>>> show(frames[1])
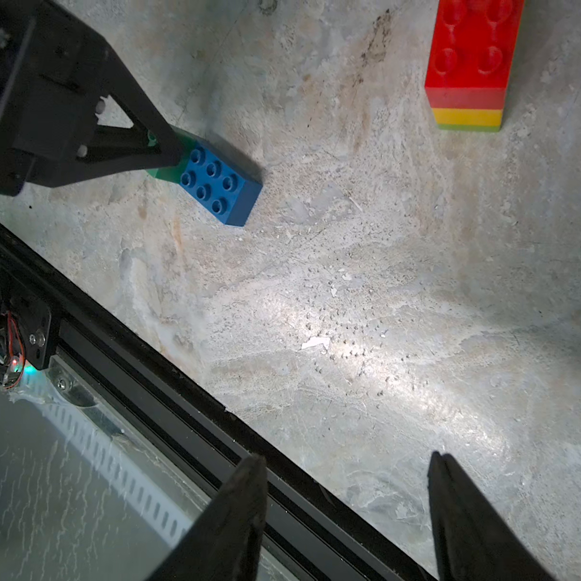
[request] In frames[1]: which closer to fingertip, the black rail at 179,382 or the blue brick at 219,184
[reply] The blue brick.
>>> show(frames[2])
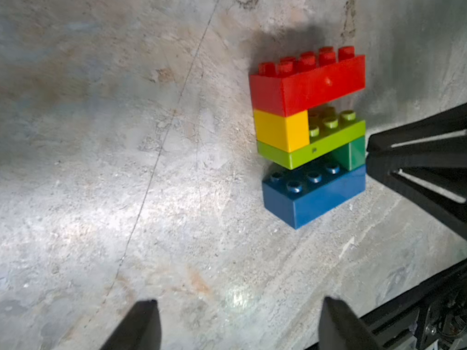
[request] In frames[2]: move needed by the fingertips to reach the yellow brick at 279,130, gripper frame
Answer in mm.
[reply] 23 millimetres to the right, then 14 millimetres up, then 94 millimetres forward.
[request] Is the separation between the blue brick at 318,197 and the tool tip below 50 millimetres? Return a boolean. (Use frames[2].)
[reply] False
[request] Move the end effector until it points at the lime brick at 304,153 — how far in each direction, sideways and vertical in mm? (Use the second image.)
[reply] 38 millimetres to the right, then 1 millimetre up.
